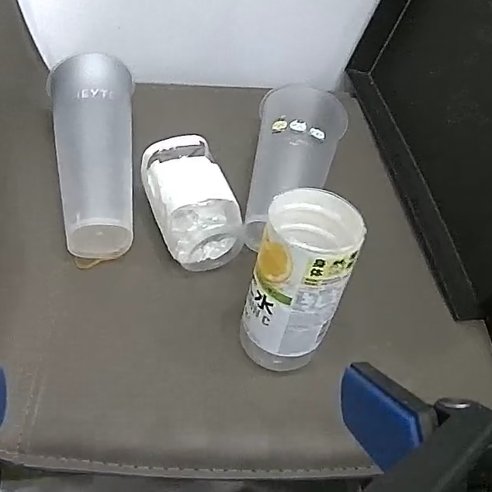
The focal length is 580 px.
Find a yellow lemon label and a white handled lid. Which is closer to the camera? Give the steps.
Yellow lemon label: pixel (299, 285), depth ≈ 33.6 cm
White handled lid: pixel (188, 200), depth ≈ 43.2 cm
Compare the depths: 33.6 < 43.2
Closer to the camera: yellow lemon label
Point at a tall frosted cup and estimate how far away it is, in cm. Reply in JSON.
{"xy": [95, 165], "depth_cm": 45.4}
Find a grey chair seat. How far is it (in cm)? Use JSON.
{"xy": [151, 336], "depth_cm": 41.5}
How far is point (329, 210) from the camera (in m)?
0.35
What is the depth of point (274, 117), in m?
0.52
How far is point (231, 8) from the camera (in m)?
0.58
